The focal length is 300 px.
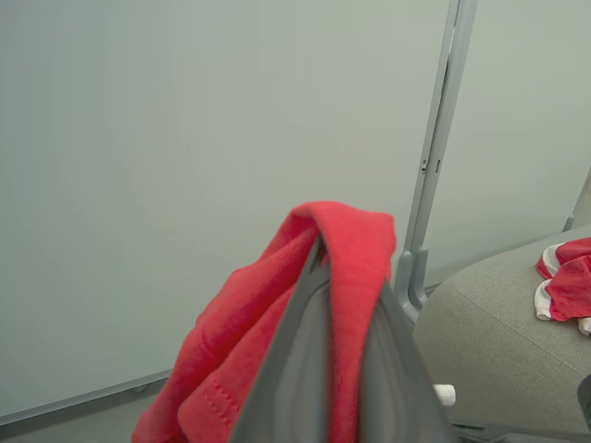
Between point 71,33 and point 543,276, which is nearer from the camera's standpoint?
point 71,33

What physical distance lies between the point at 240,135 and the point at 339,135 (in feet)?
0.664

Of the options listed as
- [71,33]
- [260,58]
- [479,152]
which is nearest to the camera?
[71,33]

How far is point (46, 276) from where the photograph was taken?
1.645 feet

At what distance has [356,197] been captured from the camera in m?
0.687

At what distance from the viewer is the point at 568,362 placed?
0.362m

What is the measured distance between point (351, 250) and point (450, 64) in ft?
2.487

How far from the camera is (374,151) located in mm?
658

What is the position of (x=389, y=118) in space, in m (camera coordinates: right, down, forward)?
(0.209, -0.230, 0.639)

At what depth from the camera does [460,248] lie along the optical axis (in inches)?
36.73

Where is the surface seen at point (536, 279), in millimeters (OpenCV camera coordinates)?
(439, 108, 495)

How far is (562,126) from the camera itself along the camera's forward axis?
899 mm

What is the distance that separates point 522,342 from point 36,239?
2.426 feet

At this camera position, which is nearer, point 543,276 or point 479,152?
point 543,276

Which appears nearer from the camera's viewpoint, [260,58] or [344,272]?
[344,272]

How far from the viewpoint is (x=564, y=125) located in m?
0.902

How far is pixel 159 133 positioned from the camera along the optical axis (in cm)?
48.2

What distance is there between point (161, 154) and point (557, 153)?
124.4 cm

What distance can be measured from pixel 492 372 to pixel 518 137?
0.738 m

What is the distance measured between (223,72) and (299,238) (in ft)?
1.516

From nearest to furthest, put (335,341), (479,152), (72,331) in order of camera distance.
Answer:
(335,341), (72,331), (479,152)

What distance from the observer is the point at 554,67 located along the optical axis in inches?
30.30

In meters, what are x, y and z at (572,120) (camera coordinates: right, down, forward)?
(0.969, -0.354, 0.907)
